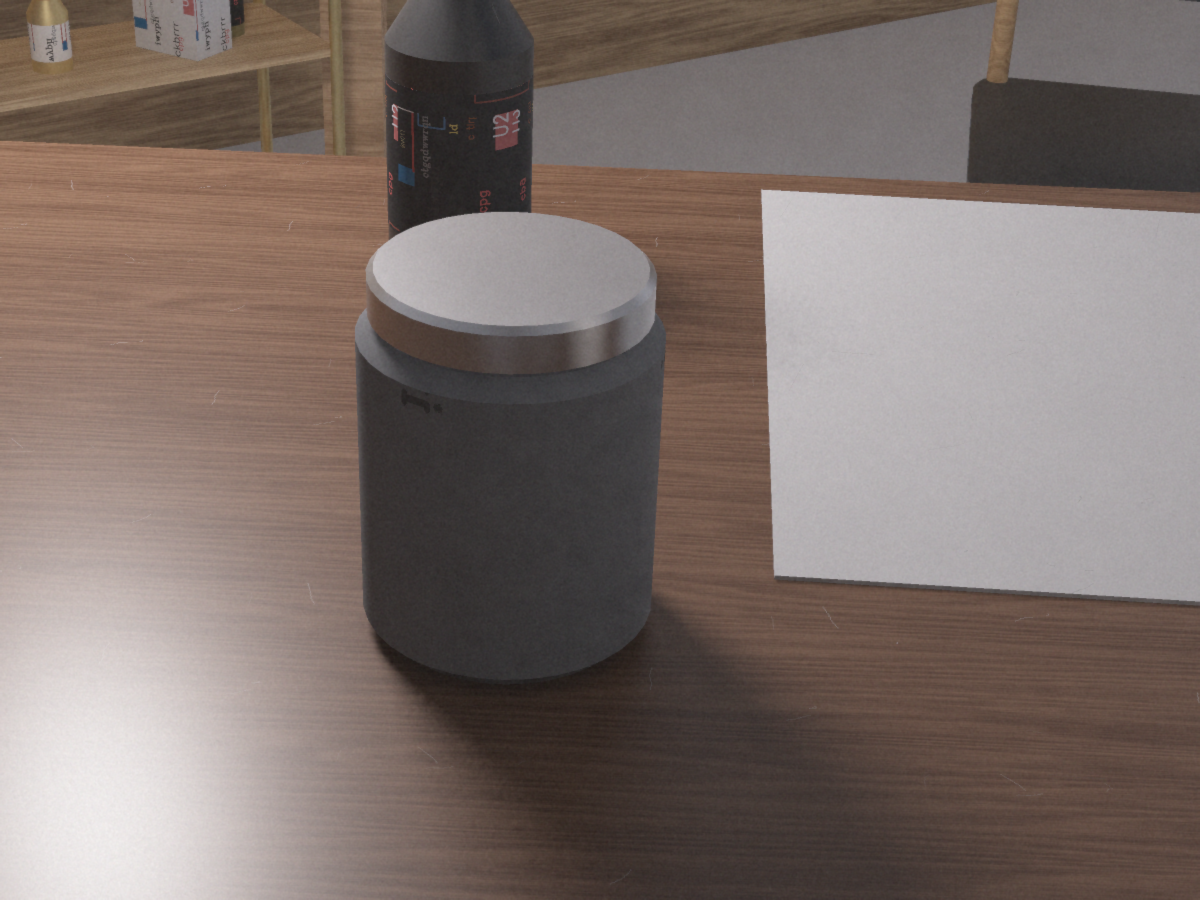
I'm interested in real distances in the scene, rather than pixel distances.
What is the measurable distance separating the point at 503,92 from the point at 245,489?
0.210 m

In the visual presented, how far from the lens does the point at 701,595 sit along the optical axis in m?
0.600

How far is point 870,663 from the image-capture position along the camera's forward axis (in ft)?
1.874

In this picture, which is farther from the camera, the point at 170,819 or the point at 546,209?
the point at 546,209

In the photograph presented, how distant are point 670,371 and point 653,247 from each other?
11.7 cm

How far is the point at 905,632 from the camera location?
0.586m

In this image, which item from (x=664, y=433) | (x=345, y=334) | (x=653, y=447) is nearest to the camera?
(x=653, y=447)

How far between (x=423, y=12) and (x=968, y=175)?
1.609 meters

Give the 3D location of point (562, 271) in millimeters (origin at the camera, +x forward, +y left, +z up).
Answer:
(530, 10, 49)

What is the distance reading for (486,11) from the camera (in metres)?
0.755

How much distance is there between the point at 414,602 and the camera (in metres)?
0.545

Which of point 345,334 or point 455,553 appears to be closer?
point 455,553

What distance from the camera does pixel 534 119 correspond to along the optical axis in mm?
3711

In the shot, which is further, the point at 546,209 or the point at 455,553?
the point at 546,209

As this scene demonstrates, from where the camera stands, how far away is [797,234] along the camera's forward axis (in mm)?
847

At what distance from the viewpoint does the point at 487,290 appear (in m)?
0.518

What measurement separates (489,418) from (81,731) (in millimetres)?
144

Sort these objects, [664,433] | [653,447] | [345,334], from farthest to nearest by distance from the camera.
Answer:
[345,334] > [664,433] > [653,447]

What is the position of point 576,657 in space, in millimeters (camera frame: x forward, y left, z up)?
(551, 7, -59)

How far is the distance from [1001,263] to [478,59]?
24.2 cm

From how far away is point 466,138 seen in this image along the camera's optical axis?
76.6 centimetres

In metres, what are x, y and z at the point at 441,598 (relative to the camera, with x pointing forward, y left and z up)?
(0.539, 0.044, -0.041)

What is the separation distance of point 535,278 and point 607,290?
0.021 m
